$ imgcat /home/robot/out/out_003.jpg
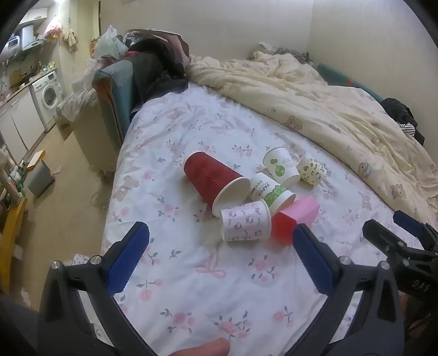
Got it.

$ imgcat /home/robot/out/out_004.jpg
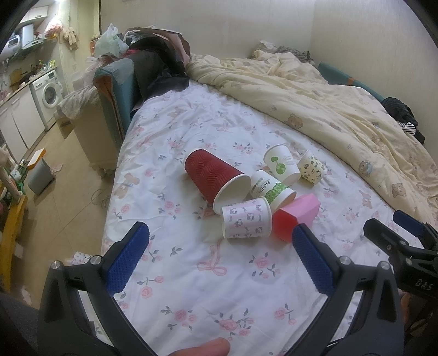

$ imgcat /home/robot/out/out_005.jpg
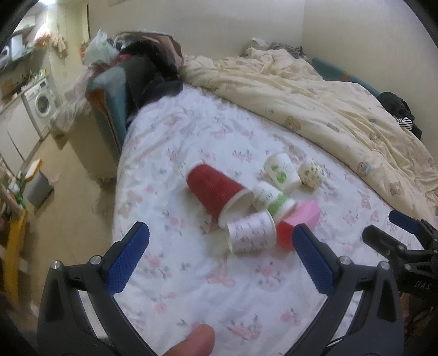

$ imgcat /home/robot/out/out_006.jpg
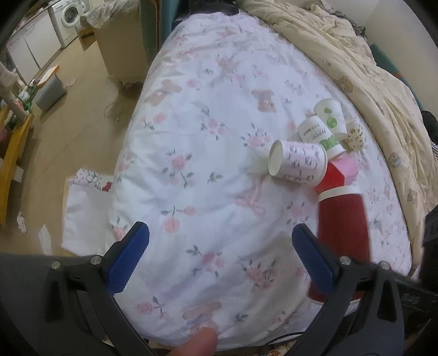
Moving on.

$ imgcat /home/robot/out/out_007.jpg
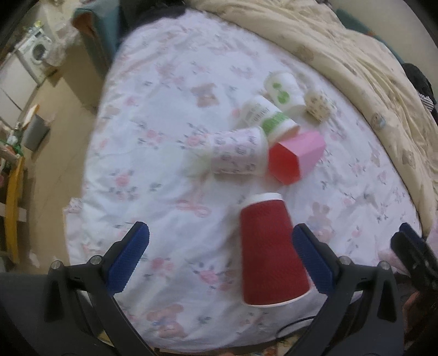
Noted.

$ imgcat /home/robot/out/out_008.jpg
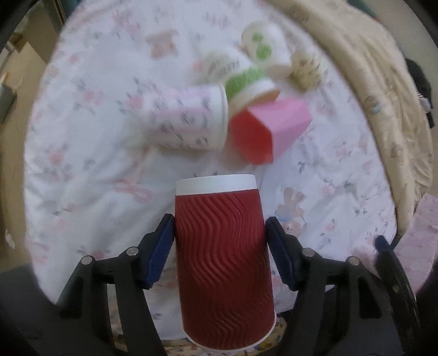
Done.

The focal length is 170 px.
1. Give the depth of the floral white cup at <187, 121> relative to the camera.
~13.1cm
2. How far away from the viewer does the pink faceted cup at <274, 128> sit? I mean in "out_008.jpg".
~14.7cm
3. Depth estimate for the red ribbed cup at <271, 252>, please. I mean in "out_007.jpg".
~15.9cm
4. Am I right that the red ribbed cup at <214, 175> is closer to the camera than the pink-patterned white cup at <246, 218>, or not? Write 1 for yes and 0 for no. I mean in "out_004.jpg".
0
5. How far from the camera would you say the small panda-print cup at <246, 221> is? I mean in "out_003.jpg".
~24.0cm
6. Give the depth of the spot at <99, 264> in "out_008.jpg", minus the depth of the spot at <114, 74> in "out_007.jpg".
-22.6cm
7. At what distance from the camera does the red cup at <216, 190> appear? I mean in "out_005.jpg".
~28.2cm
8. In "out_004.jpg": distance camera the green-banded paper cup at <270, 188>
~28.9cm
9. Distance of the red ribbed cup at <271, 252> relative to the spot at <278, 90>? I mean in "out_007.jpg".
~27.0cm
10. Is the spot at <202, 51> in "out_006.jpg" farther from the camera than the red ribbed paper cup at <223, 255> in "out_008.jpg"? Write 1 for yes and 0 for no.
1
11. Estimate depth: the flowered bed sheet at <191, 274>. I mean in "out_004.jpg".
~22.4cm
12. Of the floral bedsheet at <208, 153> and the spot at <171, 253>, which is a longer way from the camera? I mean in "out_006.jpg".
the floral bedsheet at <208, 153>
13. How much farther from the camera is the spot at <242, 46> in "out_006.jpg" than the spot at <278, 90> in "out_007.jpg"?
8.3cm
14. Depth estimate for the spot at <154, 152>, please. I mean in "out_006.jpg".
~21.2cm
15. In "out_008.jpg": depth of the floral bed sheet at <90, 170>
~15.1cm
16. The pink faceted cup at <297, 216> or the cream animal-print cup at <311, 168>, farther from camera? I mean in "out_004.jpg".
the cream animal-print cup
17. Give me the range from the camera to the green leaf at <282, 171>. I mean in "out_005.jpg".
~35.4cm
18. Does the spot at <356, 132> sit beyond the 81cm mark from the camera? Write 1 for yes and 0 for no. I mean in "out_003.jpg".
0
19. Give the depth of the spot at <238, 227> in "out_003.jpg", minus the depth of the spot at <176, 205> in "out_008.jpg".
13.0cm
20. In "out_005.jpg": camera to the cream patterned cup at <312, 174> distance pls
~35.9cm
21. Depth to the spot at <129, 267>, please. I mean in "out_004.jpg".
~7.5cm
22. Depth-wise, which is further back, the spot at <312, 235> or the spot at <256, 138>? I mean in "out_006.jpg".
the spot at <256, 138>
